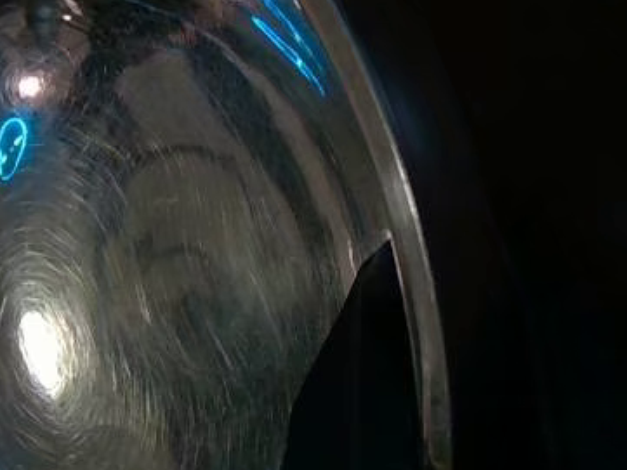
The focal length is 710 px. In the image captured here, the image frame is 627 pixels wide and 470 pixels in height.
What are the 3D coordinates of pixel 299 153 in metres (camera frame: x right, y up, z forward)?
(-0.002, 0.013, 0.112)

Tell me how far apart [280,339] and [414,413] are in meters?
0.050

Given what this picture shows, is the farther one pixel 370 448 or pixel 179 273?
pixel 179 273

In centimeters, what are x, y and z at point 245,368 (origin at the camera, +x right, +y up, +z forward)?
(-1.1, -2.2, 12.2)

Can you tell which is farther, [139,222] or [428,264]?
[139,222]

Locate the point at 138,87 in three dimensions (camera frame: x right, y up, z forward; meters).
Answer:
(-0.032, 0.027, 0.129)

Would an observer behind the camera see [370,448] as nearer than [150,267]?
Yes

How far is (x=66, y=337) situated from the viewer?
0.141 metres

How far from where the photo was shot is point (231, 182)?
12.0 cm

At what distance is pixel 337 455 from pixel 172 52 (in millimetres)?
83

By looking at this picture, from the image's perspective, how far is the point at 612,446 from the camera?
63mm

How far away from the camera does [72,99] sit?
13.7 cm

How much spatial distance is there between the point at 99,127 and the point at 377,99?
85mm

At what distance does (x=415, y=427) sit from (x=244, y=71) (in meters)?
0.069

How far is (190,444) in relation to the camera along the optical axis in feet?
0.427

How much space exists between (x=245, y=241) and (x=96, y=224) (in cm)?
3.4

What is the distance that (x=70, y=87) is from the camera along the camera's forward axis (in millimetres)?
137

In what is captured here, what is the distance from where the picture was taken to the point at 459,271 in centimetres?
6.8

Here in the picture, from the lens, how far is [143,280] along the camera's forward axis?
0.130 metres

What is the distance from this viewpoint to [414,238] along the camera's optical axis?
0.066 metres

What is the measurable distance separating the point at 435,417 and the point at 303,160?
0.053 m
